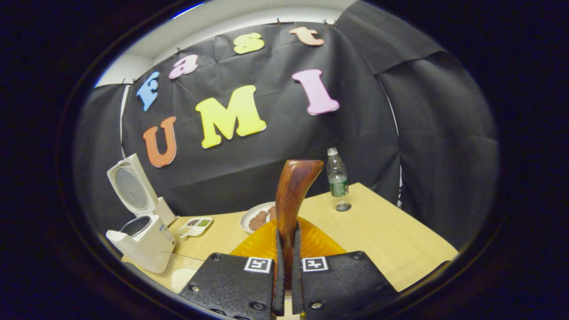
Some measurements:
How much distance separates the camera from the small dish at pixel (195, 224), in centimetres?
49 centimetres
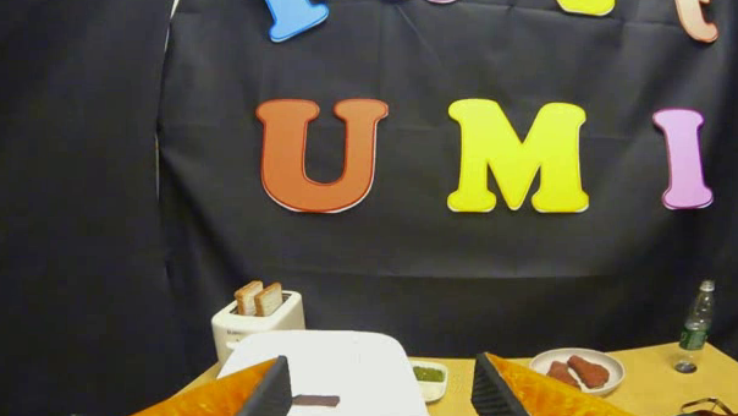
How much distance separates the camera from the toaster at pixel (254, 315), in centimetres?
65 centimetres
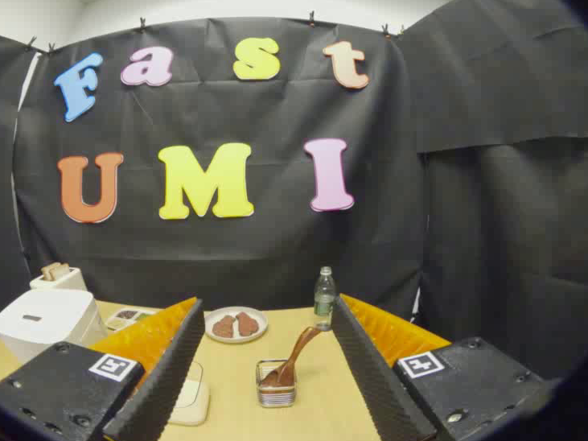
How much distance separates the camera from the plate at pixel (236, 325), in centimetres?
74 centimetres
